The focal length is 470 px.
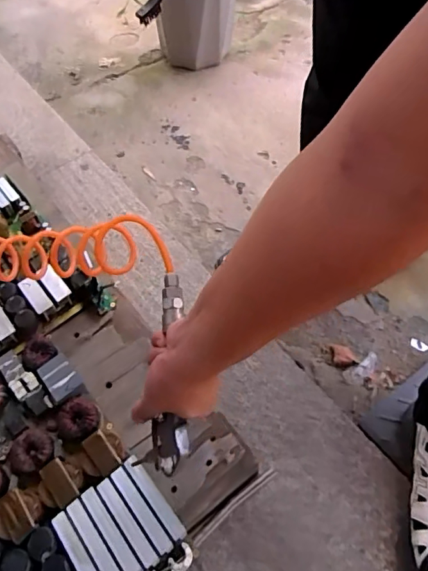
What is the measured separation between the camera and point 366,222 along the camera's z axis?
0.25 metres

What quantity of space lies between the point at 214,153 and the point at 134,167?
0.22 metres

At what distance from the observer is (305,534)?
2.278 ft

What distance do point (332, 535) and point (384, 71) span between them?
63.4cm

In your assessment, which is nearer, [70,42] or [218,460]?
[218,460]

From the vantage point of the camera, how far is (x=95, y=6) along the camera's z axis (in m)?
1.68

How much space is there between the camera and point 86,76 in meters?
1.42

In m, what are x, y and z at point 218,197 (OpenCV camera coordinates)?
(0.008, -0.219, 1.134)

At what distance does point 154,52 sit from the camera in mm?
1486

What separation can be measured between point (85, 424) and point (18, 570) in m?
0.16

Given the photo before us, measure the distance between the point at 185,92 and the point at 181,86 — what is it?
0.05 m

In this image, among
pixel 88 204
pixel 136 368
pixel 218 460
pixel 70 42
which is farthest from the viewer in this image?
pixel 70 42

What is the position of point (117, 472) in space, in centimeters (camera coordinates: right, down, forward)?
(-11.4, 21.0, 57.0)

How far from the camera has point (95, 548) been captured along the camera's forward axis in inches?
21.01

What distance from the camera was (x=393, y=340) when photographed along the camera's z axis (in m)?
0.96

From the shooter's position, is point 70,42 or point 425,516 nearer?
point 425,516

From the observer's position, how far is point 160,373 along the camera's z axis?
0.43 metres

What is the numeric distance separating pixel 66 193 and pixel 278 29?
1.09 m

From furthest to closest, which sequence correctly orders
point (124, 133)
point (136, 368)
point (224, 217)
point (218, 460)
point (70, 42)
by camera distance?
point (70, 42), point (124, 133), point (224, 217), point (136, 368), point (218, 460)

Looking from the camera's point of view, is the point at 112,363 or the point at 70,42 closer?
the point at 112,363

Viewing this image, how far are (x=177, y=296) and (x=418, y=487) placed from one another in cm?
42.8

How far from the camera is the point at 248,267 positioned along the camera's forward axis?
0.32m

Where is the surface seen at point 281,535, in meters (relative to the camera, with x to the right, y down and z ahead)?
(0.085, 0.325, 0.693)
